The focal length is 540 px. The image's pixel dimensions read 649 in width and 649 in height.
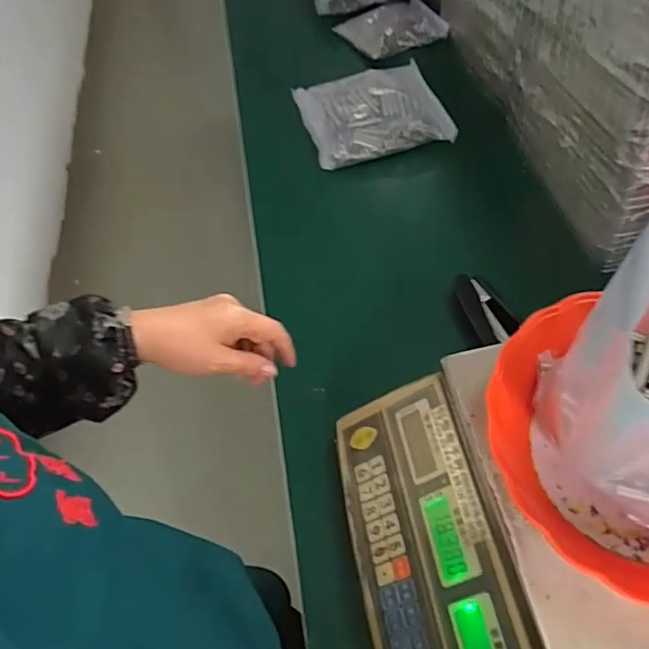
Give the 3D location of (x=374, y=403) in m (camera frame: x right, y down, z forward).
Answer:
(0.047, 0.069, 0.462)

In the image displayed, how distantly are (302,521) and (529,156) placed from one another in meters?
0.534

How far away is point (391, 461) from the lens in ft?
1.412

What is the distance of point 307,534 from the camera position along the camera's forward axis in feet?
1.586

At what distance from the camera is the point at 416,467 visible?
1.359ft

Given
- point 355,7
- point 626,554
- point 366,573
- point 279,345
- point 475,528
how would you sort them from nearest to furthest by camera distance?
point 626,554 < point 475,528 < point 366,573 < point 279,345 < point 355,7

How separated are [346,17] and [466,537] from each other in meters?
0.947

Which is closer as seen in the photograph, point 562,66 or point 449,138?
point 562,66

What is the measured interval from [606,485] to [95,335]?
33.8 centimetres

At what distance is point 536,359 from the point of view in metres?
0.381

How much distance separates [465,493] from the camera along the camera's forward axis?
0.378 meters

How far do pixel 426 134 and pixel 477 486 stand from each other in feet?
1.768

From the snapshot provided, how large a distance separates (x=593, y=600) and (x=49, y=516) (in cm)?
29.3

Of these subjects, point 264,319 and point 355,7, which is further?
point 355,7

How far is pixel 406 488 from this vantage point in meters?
0.411

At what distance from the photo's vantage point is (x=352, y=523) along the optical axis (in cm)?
42.2

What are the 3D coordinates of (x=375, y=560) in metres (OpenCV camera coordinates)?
(0.041, 0.176, 0.398)

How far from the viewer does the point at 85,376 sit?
40.1 cm

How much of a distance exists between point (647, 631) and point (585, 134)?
1.532 feet

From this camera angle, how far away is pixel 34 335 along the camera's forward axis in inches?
15.44

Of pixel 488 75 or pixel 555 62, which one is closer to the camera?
pixel 555 62

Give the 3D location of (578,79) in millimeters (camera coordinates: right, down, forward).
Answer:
(269, -255, 540)

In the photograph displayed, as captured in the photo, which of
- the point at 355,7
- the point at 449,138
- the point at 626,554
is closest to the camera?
the point at 626,554
